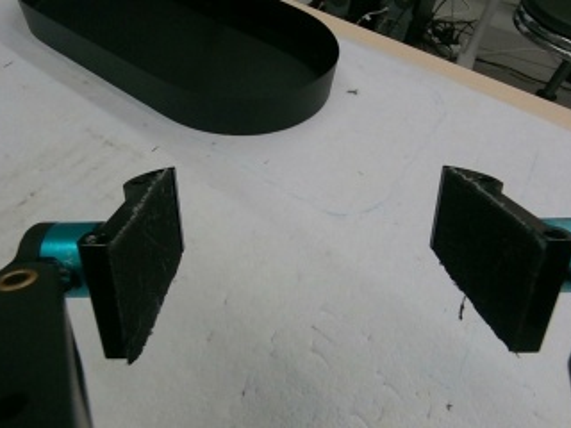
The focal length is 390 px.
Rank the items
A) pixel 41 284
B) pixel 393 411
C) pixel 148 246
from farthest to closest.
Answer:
1. pixel 393 411
2. pixel 148 246
3. pixel 41 284

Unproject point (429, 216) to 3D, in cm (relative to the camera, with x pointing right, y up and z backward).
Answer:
(8.5, -0.2, -23.2)

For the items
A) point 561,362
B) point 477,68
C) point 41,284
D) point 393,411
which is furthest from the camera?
point 477,68

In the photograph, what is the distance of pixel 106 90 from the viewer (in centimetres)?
28.0

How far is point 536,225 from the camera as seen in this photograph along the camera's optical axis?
0.08m

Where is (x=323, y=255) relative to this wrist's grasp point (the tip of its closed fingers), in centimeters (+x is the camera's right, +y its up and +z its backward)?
(1.4, -1.6, -9.3)

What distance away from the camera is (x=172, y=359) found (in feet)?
0.54

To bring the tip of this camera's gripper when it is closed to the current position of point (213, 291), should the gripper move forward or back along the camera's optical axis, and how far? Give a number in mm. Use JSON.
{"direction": "forward", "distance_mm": 73}

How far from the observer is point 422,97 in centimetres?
31.6

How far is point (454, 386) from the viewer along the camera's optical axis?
6.63 inches

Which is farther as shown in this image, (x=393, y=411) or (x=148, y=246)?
(x=393, y=411)

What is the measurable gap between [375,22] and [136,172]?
1.56 metres

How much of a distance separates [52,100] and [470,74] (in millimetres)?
358

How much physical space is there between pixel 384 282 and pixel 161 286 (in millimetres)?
133

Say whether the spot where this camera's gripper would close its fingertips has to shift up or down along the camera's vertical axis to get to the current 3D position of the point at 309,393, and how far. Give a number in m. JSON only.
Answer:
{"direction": "down", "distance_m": 0.068}

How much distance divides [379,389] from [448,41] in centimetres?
194.1

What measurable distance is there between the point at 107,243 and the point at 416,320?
157 millimetres

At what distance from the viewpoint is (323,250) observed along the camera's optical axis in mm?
208

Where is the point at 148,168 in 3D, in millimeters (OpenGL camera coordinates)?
(-83, 28, -233)

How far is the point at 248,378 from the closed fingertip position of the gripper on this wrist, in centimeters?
8.2

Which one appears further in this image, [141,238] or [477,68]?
[477,68]

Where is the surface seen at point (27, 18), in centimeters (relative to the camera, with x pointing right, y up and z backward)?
(-20.8, 15.8, -30.5)

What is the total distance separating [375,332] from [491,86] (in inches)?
11.28

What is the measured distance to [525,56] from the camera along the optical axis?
1.79 meters

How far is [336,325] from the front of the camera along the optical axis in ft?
0.59

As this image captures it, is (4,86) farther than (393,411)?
Yes

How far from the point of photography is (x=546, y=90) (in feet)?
3.17
